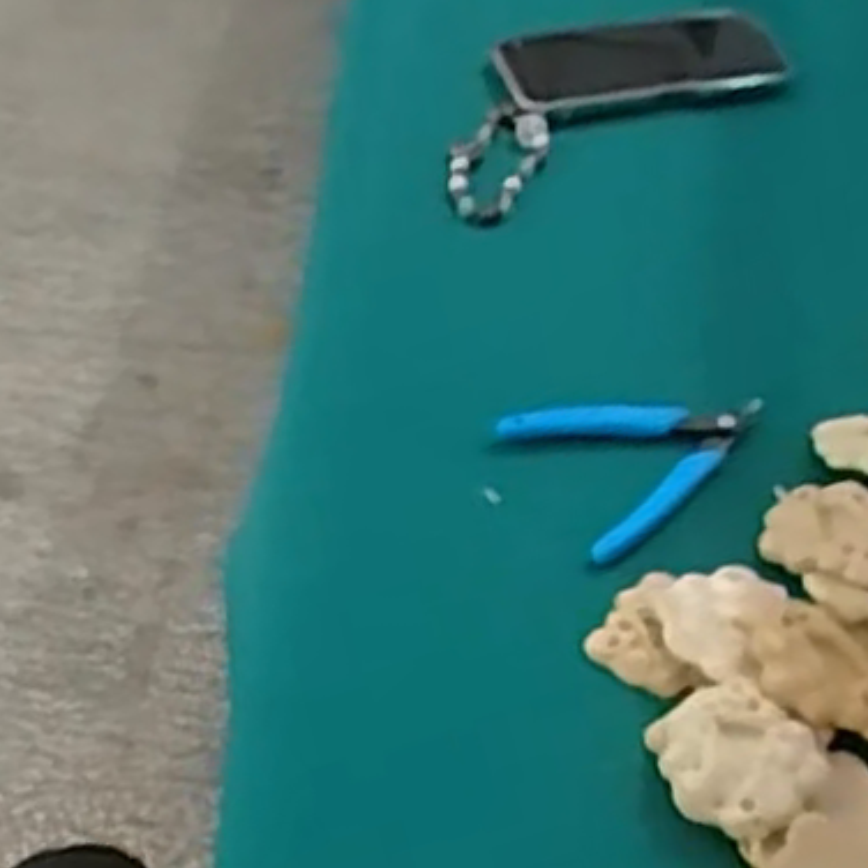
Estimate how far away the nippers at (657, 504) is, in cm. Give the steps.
Opposite edges: (492, 430), (748, 430)
Real size parallel to the image plane ≈ 11.9 cm
Apparent size = 748 - 492 = 256 px
Focal length ≈ 1470 px
Depth = focal length * real size / apparent size = 1470 * 11.9 / 256 = 68.3 cm
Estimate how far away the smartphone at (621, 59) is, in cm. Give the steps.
Opposite edges: (497, 82), (777, 46)
Real size parallel to the image plane ≈ 17.2 cm
Apparent size = sqrt((777 - 497)^2 + (82 - 46)^2) = 282 px
Depth = focal length * real size / apparent size = 1470 * 17.2 / 282 = 89.7 cm
